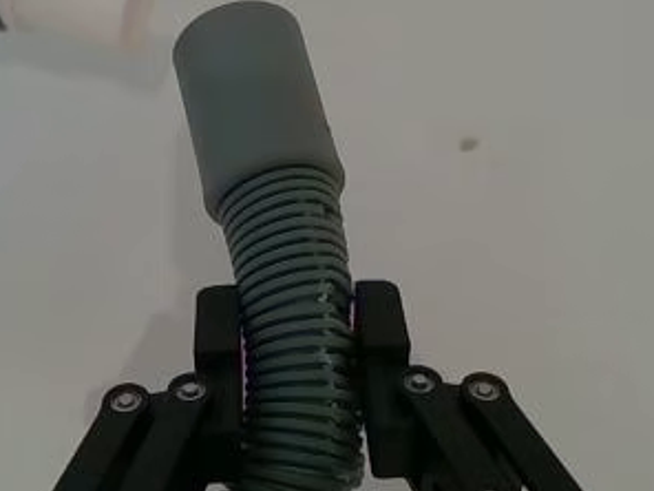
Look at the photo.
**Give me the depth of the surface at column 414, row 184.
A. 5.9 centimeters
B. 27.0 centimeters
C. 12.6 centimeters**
B

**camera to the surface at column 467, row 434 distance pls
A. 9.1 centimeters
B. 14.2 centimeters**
B

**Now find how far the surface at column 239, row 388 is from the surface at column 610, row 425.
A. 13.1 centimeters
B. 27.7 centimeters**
A

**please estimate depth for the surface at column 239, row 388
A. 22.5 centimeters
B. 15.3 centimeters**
B

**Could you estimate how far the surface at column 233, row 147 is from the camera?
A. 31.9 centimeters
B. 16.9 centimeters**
B

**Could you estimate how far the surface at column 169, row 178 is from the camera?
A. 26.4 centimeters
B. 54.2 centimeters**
A

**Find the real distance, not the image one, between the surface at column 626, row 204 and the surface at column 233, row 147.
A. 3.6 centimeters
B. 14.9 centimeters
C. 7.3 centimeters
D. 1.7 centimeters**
B

